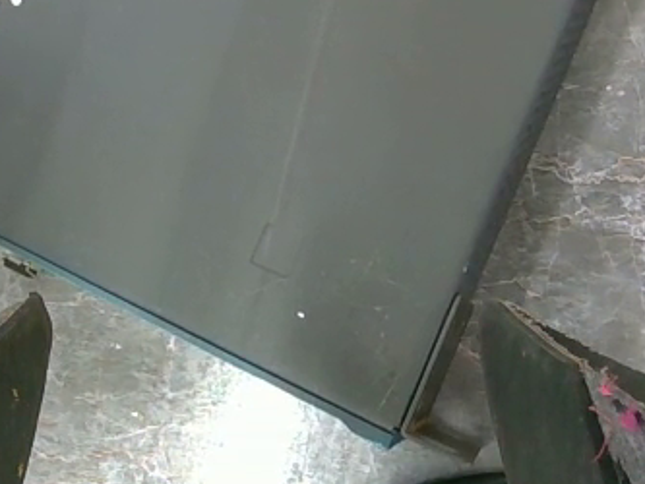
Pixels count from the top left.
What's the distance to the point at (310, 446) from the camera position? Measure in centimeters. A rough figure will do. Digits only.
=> 26
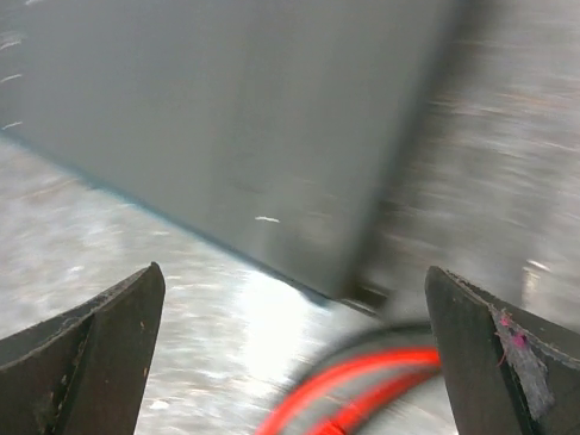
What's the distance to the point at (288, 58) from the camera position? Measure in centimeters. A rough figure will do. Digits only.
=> 19
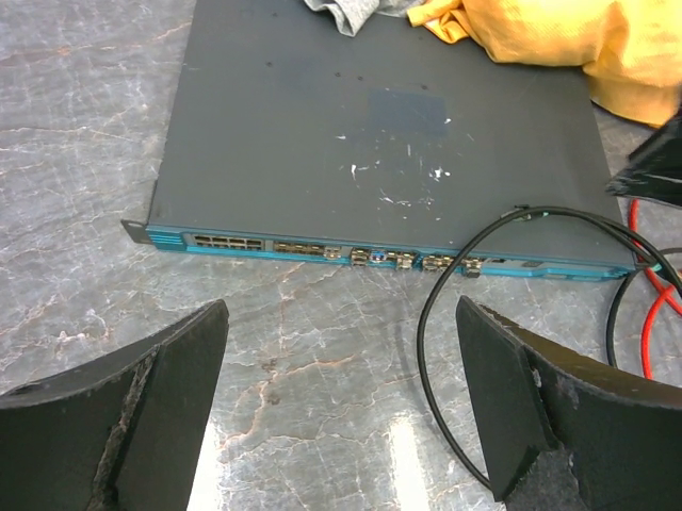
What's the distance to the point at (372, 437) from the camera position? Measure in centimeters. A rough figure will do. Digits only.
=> 34
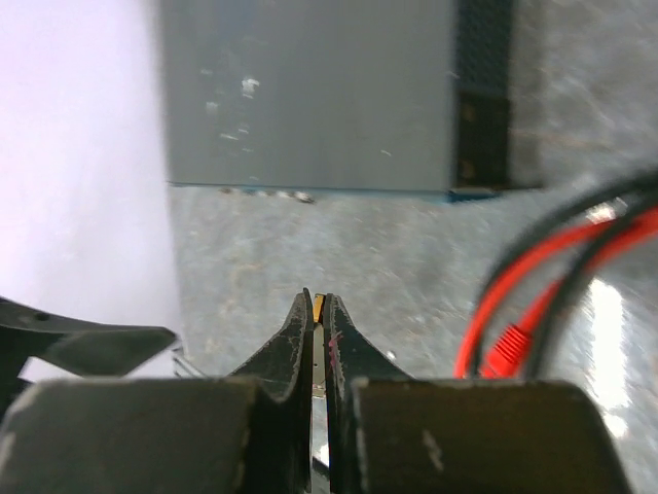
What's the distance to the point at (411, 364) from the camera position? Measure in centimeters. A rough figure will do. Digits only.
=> 26
